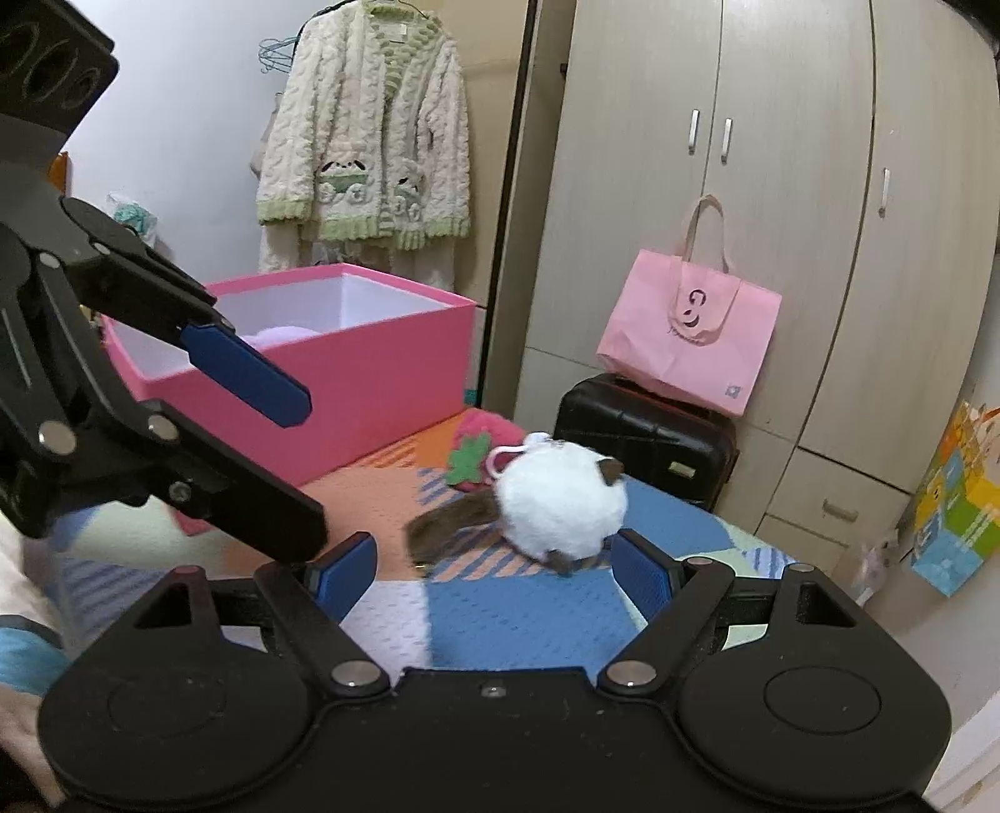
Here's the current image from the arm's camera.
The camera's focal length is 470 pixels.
Across the image, toward the white plush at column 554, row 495, which way does the pink box at column 383, row 365 need to go? Left or right?
1: right
2: left
1
On the screen, to get to the white plush, which vertical direction does the pink box at column 383, row 365 need to take?
1: down
2: up
1
Quick check: is the white plush more than 0.04 metres wide?
1: Yes
2: No
1
